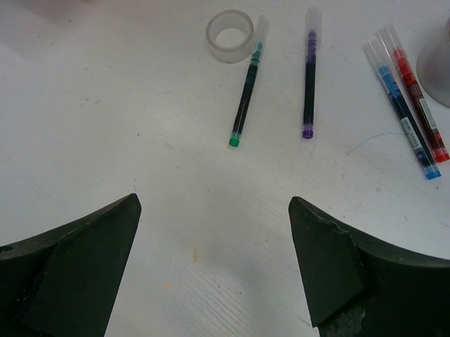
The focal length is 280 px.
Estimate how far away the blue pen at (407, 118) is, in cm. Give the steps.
True size ~ 14.5 cm
Endpoints: (370, 41), (436, 177)
Size in the image = sqrt((436 - 370)**2 + (177 - 41)**2) = 151 px
Depth = focal length * true size / size in the image = 280 * 14.5 / 151 = 26.9 cm
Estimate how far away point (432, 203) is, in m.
0.230
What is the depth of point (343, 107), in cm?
26.1
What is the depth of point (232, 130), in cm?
27.3
